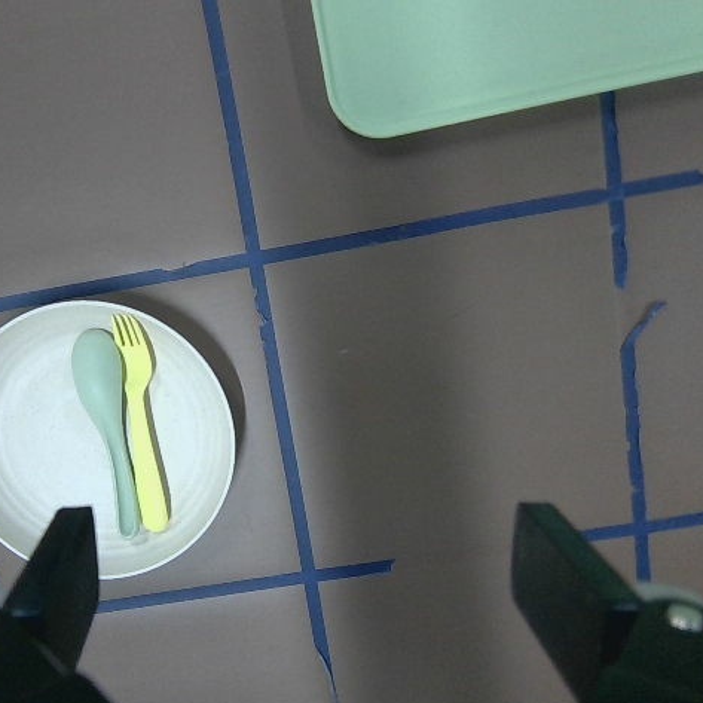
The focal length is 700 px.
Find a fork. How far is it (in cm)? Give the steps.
Location: (127, 330)
Opposite edges: (128, 316), (159, 530)
Span in pixels = √((159 − 128)² + (530 − 316)²) = 216 px
Actual span ≈ 15.5 cm
Depth = focal length × actual span ÷ span in pixels = 700 × 15.5 ÷ 216 = 50.2 cm
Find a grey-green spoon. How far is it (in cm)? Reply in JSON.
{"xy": [97, 360], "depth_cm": 46.8}
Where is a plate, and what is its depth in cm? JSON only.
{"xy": [27, 449], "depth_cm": 50.4}
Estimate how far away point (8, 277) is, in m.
0.48
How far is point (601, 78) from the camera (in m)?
0.43
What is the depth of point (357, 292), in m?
0.47
